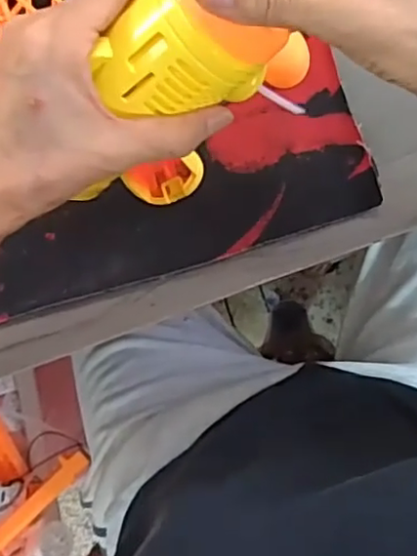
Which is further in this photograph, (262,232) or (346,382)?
(346,382)

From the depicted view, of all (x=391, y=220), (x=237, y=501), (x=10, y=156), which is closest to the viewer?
(x=10, y=156)

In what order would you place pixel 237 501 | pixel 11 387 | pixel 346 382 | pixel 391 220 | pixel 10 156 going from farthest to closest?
pixel 11 387 > pixel 346 382 > pixel 391 220 > pixel 237 501 > pixel 10 156

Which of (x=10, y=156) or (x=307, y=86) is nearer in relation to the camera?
(x=10, y=156)

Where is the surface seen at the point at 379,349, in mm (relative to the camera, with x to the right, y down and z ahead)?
(144, 59, 515)

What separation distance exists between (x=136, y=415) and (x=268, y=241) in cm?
23.2

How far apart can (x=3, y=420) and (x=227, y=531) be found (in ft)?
1.22

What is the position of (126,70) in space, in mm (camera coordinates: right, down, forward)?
(-35, -89, 256)

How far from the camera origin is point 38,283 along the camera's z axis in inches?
15.51

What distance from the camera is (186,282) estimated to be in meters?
0.39

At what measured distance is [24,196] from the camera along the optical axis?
259 millimetres

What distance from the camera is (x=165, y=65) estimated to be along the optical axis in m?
0.25

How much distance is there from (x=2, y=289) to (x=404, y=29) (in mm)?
290

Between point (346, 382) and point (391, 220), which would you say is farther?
point (346, 382)

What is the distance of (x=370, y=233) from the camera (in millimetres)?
377

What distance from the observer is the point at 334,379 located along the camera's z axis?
445mm

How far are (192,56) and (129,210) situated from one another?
0.531 feet

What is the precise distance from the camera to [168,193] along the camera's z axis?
372 mm

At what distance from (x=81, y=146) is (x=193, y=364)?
12.46 inches

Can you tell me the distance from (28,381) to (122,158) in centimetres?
40.3

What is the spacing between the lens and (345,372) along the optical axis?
454mm

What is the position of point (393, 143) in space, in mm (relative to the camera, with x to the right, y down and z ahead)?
(119, -87, 378)

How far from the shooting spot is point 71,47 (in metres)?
0.24
